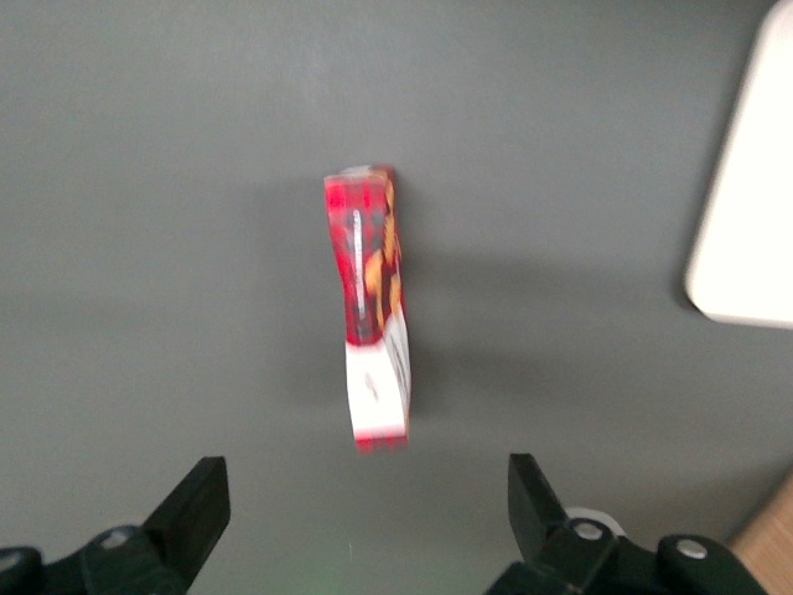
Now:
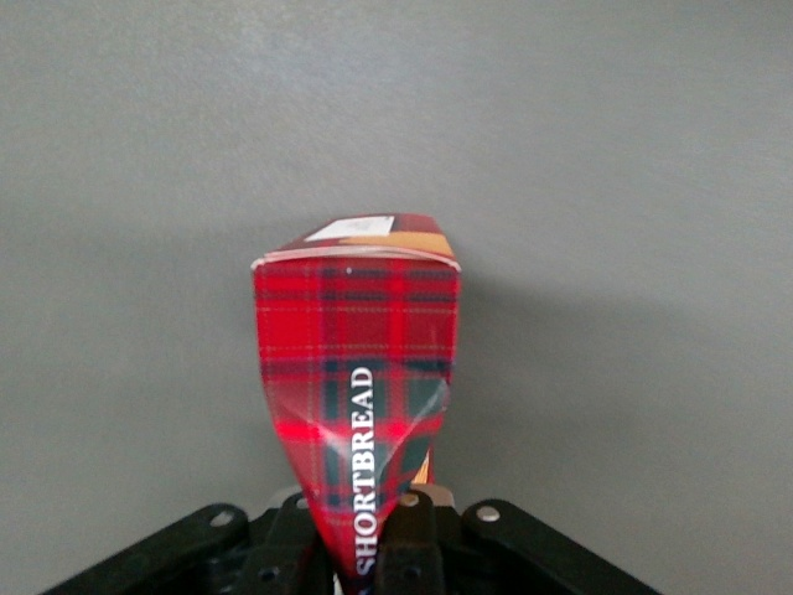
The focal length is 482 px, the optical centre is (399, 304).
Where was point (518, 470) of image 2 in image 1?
[463, 322]
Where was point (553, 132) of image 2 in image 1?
[465, 141]
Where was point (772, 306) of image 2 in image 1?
[592, 225]
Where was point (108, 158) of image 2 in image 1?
[244, 171]
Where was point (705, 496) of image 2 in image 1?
[568, 332]
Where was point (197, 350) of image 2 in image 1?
[292, 266]
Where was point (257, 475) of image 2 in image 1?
[326, 331]
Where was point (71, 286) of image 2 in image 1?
[228, 237]
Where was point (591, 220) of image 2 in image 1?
[489, 185]
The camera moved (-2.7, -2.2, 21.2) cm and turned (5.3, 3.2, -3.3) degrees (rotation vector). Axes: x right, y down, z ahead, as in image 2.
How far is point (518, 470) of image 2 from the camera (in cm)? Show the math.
Match in image 1: (463, 322)
Lens distortion: small
Without the rotation = (463, 322) rotated by (-5.3, -3.2, 3.3) degrees = (434, 370)
Parallax in y = 370 - 470 = -100 px
Pixels from centre = 370 - 304 = 66 px
Depth = (focal length * move down - pixels from centre * move ahead) / parallax = (482 * (-2.2) - 66 * 21.2) / (-100) = (-1060.4 - 1399.2) / (-100) = -2459.6 / (-100) = 24.6 cm
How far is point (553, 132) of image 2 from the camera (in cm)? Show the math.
Match in image 1: (465, 141)
Lens distortion: small
Without the rotation = (465, 141) rotated by (-5.3, -3.2, 3.3) degrees = (444, 193)
Parallax in x = 444 - 553 = -109 px
Pixels from centre = 444 - 399 = 45 px
Depth = (focal length * move right - pixels from centre * move ahead) / parallax = (482 * (-2.7) - 45 * 21.2) / (-109) = (-1301.4 - 954) / (-109) = -2255.4 / (-109) = 20.7 cm
